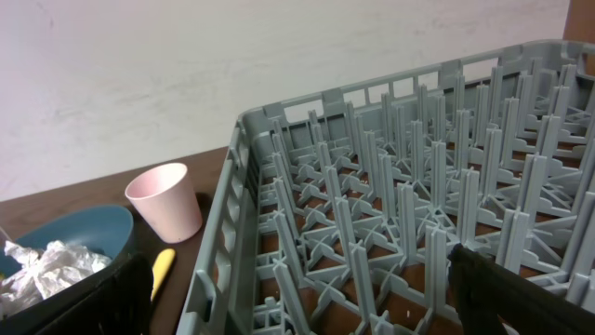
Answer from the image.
The spot at pixel x=304, y=16 is at a depth of 524mm.
In this image, the depth of the spot at pixel x=320, y=202 is roughly 386mm.
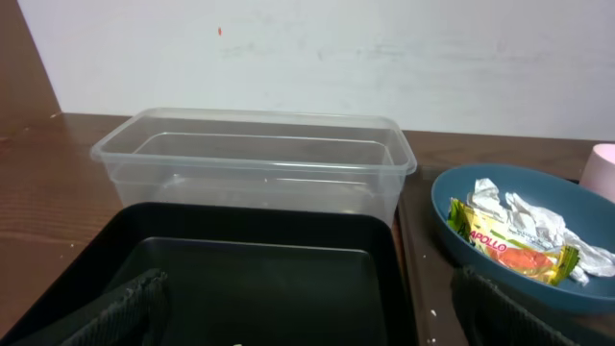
The spot at pixel x=578, y=235 is at a depth of 343mm.
In this image, the depth of the spot at pixel x=290, y=98 is roughly 599mm.
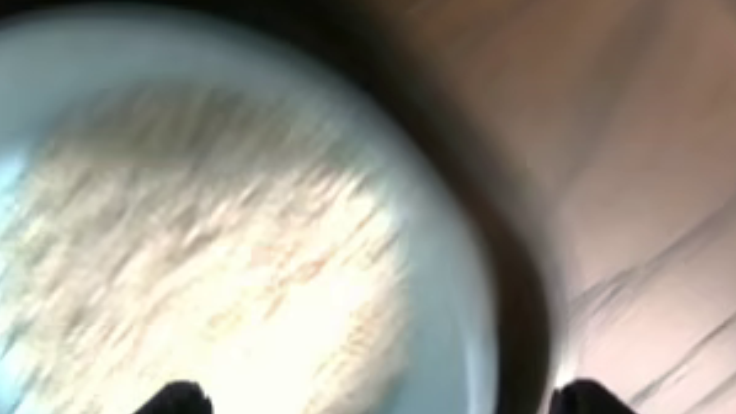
The spot at pixel x=294, y=30 is at a depth of 161mm.
In this image, the depth of the spot at pixel x=119, y=296 is roughly 173mm.
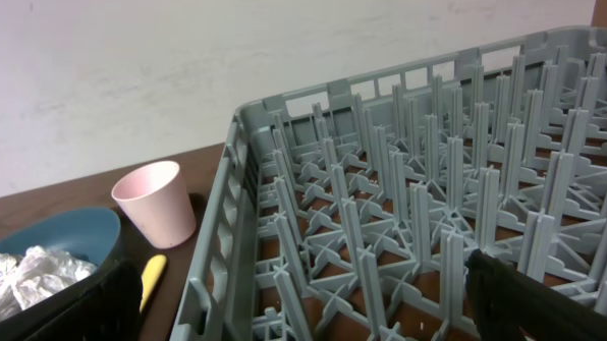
The spot at pixel x=64, y=75 is at a depth of 539mm.
In this image, the depth of the spot at pixel x=197, y=139 is roughly 617mm.
